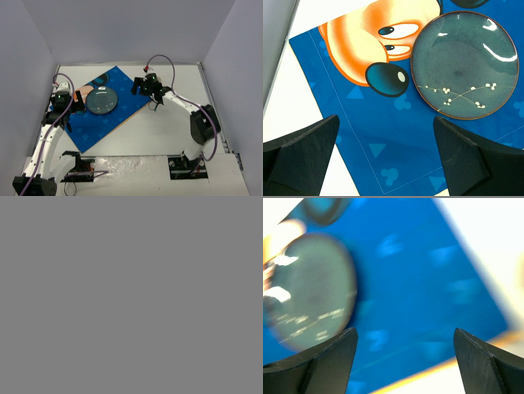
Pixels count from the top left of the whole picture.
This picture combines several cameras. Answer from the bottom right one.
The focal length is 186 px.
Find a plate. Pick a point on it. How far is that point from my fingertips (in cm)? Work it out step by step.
Where the fingertips would meet: pixel (404, 332), depth ≈ 14.9 cm
Plate: pixel (307, 292), depth ≈ 35.9 cm
Ahead = object depth - fingertip depth = 35.9 - 14.9 = 21.0 cm
Right of the fingertips ≈ -18.9 cm
Down from the fingertips ≈ -4.6 cm
Distance = √(ahead² + right² + down²) = √(21.0² + (-18.9)² + (-4.6)²) = 28.6 cm
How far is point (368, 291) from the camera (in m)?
0.312
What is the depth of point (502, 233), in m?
0.237
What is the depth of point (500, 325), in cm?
23.4
